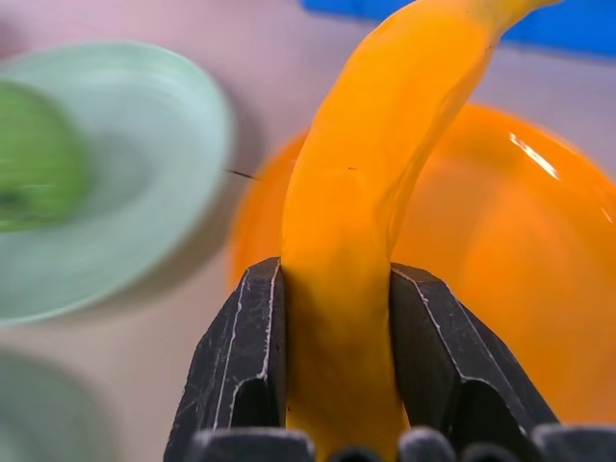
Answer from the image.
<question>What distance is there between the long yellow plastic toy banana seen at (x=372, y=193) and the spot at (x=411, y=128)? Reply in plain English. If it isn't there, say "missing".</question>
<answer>Looks like 0.8 inches.</answer>
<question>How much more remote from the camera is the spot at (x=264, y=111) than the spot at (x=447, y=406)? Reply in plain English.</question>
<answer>The spot at (x=264, y=111) sits 7.3 inches further back.</answer>
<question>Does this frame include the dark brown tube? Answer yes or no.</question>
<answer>No</answer>
